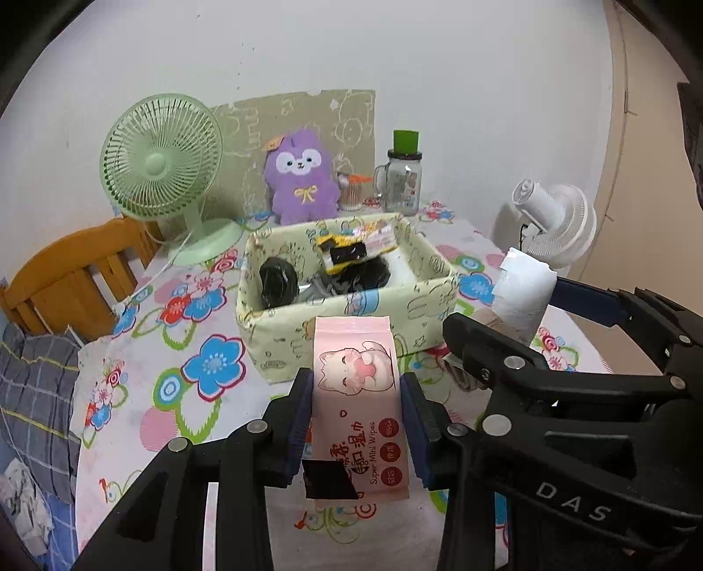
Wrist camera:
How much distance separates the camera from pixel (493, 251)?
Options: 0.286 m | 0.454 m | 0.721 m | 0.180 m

0.454 m

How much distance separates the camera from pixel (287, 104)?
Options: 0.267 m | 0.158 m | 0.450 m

0.450 m

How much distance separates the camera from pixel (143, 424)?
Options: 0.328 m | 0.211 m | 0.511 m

0.211 m

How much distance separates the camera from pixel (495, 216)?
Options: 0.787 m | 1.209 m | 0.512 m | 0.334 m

0.787 m

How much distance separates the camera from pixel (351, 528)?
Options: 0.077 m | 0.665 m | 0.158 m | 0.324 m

0.158 m

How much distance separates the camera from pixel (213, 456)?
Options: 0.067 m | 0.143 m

0.067 m

